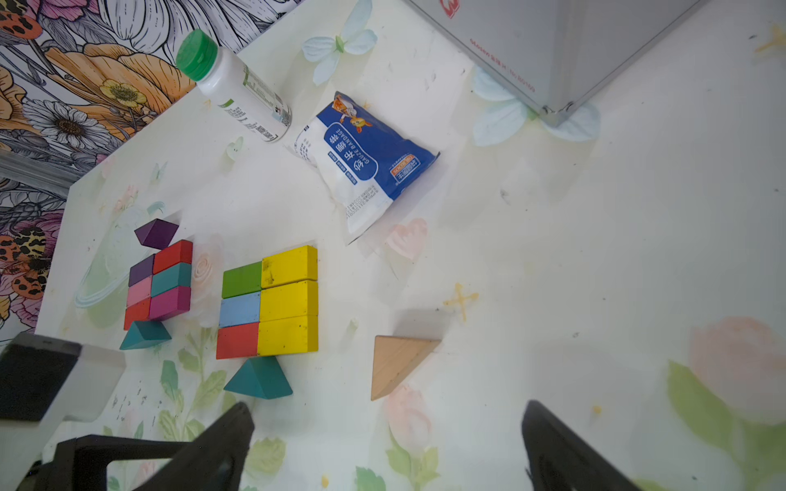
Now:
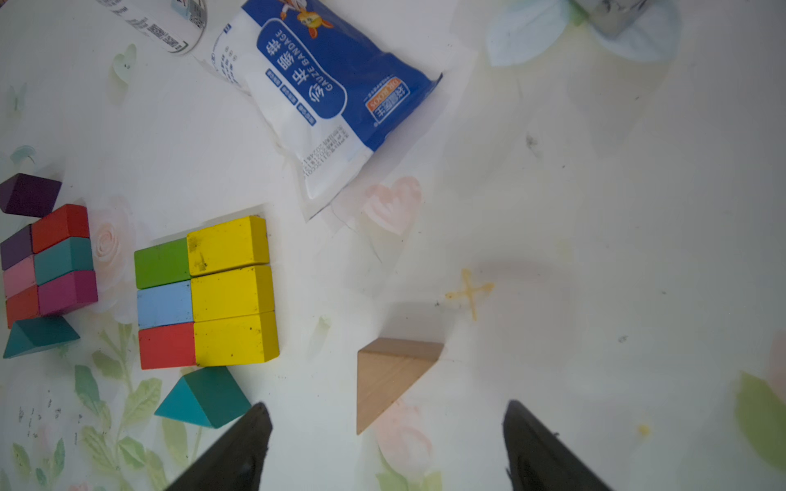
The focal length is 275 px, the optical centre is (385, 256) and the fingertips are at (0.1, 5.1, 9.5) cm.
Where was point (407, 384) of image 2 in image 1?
[411, 362]
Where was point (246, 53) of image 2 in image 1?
[317, 142]
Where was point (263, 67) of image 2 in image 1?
[326, 150]
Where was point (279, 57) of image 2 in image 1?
[337, 144]
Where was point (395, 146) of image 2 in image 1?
[409, 197]
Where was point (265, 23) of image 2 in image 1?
[330, 125]
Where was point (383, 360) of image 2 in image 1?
[393, 341]
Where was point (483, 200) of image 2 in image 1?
[471, 234]
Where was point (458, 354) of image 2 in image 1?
[452, 348]
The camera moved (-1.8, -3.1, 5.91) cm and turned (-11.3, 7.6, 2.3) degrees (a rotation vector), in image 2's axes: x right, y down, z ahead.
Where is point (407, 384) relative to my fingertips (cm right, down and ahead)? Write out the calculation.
Match in image 1: (411, 362)
Lens distortion: small
Corrected for the turn = (411, 362) rotated by (11.3, -7.6, -2.3) degrees = (377, 303)
Shift in y = 303 - 384 = -81 px
Pixels from centre = 303 - 256 = 47 px
Depth = (focal length * move down - pixels from centre * move ahead) / shift = (275 * (-3.1) - 47 * 5.91) / (-81) = (-852.5 - 277.77) / (-81) = -1130.27 / (-81) = 14.0 cm
Right of the camera ≈ 1.1 cm
Down from the camera ≈ 6.1 cm
Offset = (right, down, depth) - fingertips = (1.1, 6.1, 14.0) - (0.1, 5.1, 9.5) = (1.0, 1.0, 4.5) cm
Between the fingers? no
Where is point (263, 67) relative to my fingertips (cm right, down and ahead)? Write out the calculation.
Match in image 1: (326, 150)
Lens distortion: small
Corrected for the turn = (326, 150) rotated by (11.3, -7.6, -2.3) degrees = (272, 79)
Shift in y = 79 - 67 = 12 px
Pixels from centre = 79 - 256 = -177 px
Depth = (focal length * move down - pixels from centre * move ahead) / shift = (275 * (-3.1) - (-177) * 5.91) / 12 = (-852.5 - (-1046.07)) / 12 = 193.57 / 12 = 16.1 cm
Right of the camera ≈ -7.2 cm
Down from the camera ≈ -10.3 cm
Offset = (right, down, depth) - fingertips = (-7.2, -10.3, 16.1) - (0.1, 5.1, 9.5) = (-7.3, -15.4, 6.6) cm
Between the fingers? no
